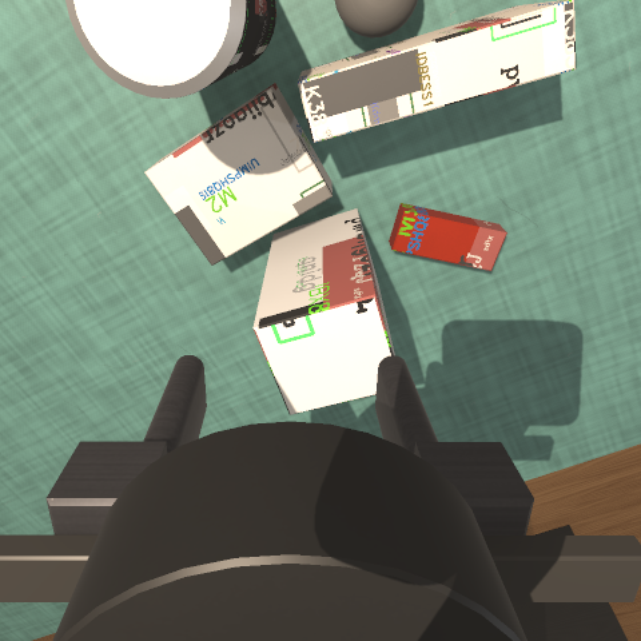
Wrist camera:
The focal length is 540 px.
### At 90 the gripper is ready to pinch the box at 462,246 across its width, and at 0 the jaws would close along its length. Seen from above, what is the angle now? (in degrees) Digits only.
11

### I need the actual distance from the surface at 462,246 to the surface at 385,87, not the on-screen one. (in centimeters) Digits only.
12

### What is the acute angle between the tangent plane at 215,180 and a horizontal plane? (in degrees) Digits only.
0

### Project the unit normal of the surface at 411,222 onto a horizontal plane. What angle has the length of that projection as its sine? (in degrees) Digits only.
1

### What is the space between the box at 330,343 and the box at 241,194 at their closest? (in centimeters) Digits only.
1

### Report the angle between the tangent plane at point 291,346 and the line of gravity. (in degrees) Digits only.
90

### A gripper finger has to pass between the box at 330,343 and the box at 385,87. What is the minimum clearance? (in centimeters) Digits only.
5

